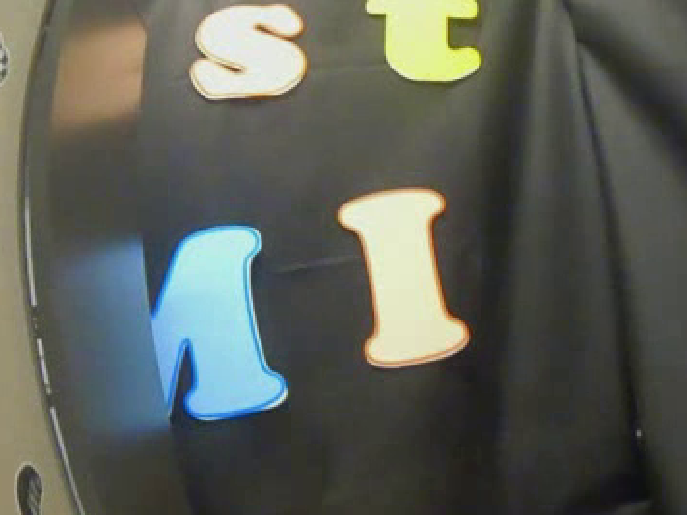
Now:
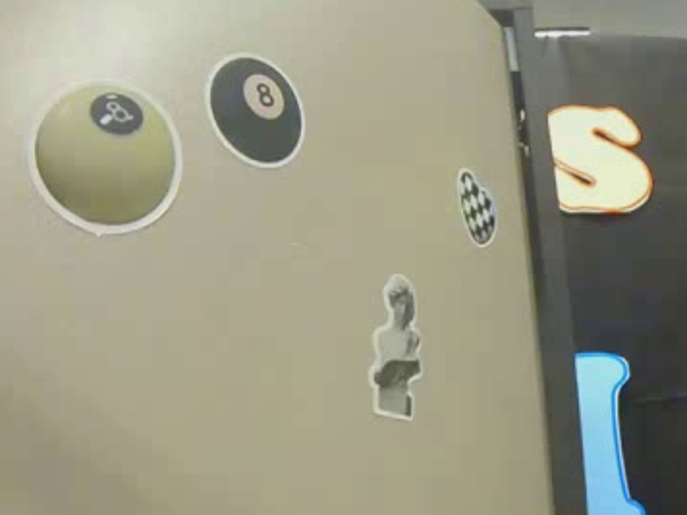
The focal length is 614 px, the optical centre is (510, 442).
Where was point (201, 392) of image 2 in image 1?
out of view
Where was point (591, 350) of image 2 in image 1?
[223, 224]
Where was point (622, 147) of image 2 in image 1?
[281, 38]
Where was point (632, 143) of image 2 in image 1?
[292, 34]
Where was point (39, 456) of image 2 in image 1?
out of view
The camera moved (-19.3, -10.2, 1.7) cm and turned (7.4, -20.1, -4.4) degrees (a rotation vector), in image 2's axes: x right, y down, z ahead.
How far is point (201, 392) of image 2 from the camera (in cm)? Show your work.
Match in image 1: out of view, so can't triangulate
Depth by eye ≈ 14.8 cm
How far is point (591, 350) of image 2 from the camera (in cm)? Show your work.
Match in image 1: (223, 224)
Lens distortion: too large to triangulate
Depth by eye ≈ 80.7 cm
